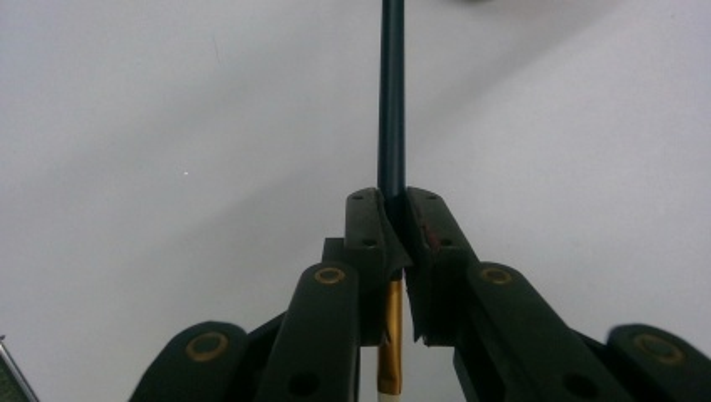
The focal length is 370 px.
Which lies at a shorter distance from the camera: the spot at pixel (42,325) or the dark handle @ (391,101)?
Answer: the dark handle @ (391,101)
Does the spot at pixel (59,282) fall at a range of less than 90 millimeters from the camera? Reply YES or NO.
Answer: NO
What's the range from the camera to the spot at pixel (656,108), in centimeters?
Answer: approx. 17 centimeters
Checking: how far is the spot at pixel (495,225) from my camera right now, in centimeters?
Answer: approx. 17 centimeters
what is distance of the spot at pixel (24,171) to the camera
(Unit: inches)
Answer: approx. 7 inches
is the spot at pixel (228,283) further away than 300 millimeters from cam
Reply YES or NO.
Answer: NO
